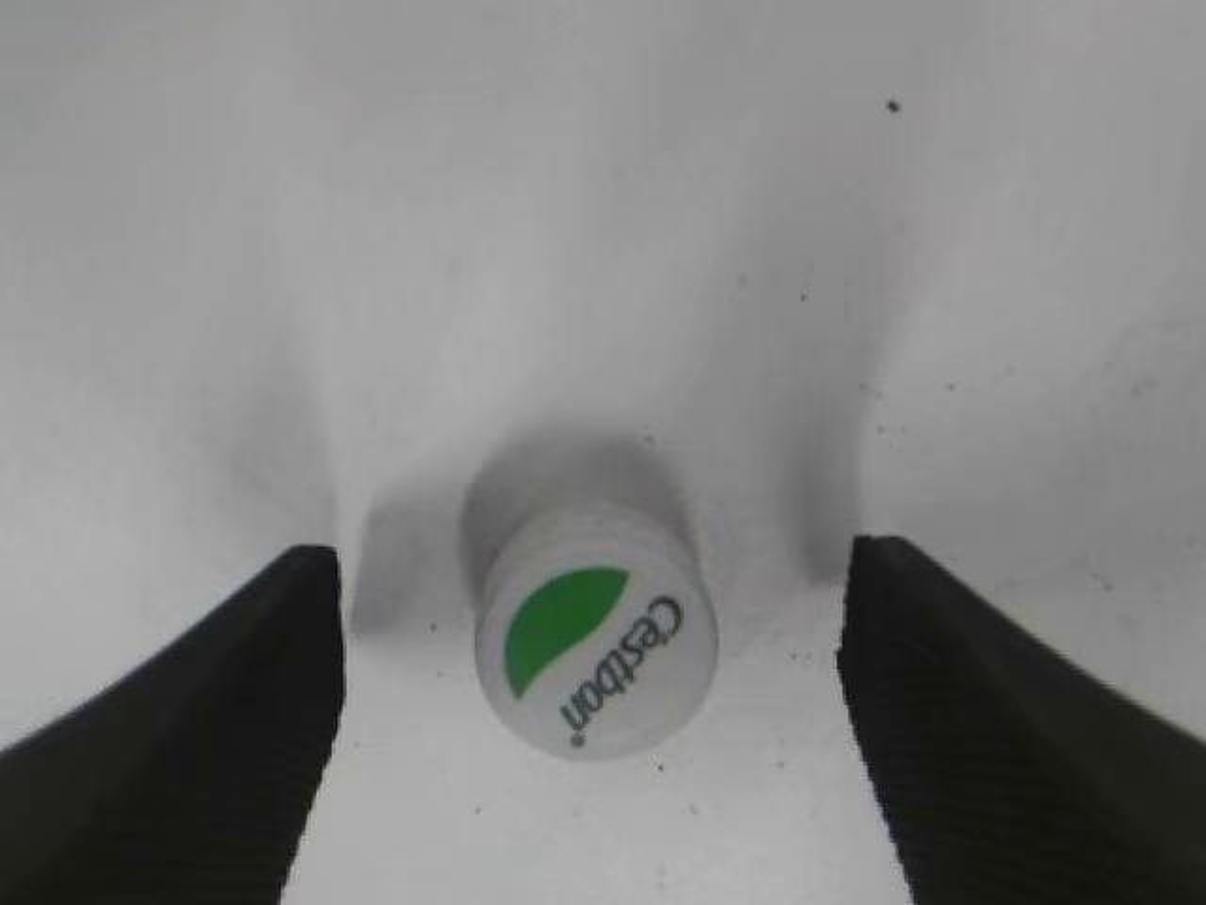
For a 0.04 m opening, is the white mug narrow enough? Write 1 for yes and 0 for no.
Not visible
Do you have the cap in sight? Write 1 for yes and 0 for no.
1
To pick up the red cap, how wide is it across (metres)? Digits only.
Not visible
